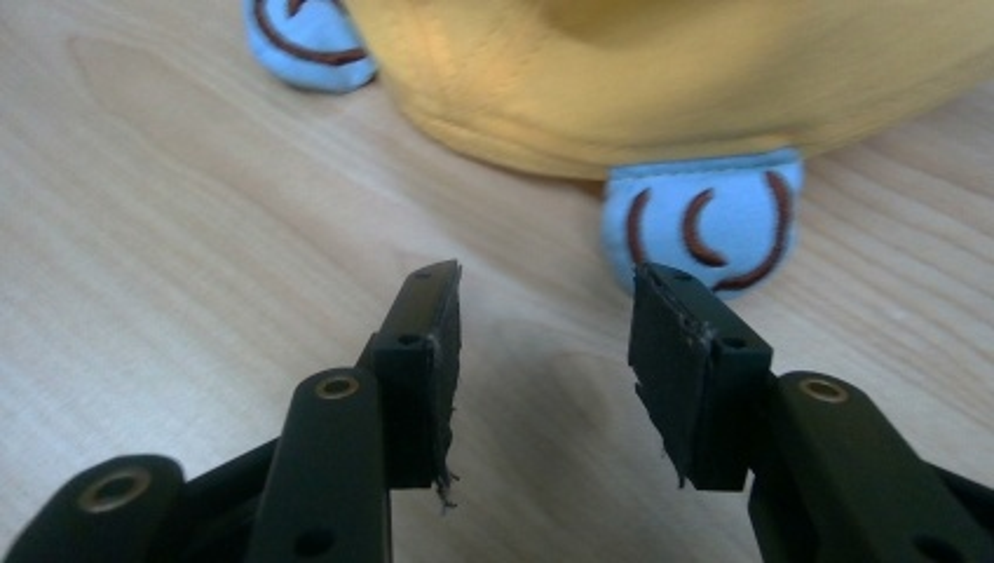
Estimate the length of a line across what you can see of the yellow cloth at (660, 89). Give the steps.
Actual size ~ 12.5 cm
Endpoints: (390, 89), (960, 89)
Apparent size = 960 - 390 = 570 px
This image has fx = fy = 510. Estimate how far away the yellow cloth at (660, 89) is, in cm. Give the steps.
Depth = focal length * actual size / apparent size = 510 * 12.5 / 570 = 11.2 cm
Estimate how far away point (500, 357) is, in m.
0.123
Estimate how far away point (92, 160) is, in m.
0.139
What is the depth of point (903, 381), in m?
0.125
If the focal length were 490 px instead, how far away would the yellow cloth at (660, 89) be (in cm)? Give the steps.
Depth = focal length * actual size / apparent size = 490 * 12.5 / 570 = 10.7 cm
